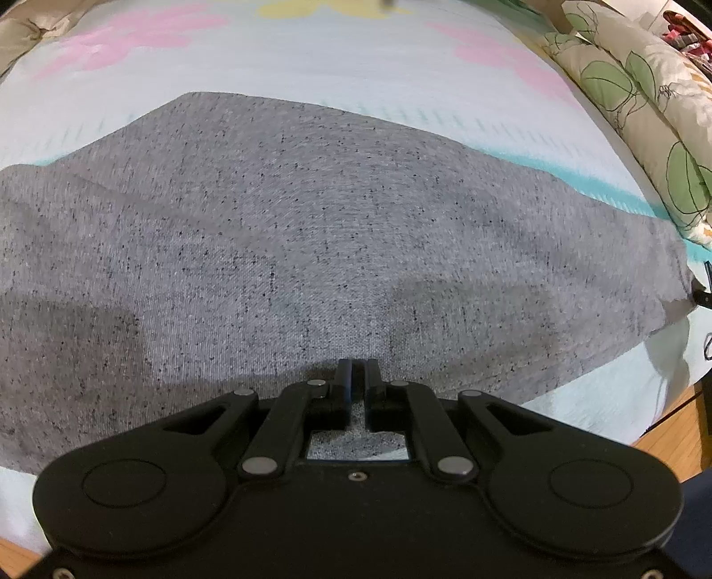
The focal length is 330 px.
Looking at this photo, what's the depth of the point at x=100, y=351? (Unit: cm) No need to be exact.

approximately 12 cm

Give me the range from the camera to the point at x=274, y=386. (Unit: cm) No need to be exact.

approximately 14 cm

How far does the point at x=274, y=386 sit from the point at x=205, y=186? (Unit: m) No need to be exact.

approximately 0.12 m

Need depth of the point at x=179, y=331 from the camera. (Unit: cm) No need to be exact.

approximately 14 cm

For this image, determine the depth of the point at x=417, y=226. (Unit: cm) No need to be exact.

approximately 19 cm

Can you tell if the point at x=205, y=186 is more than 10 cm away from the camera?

yes

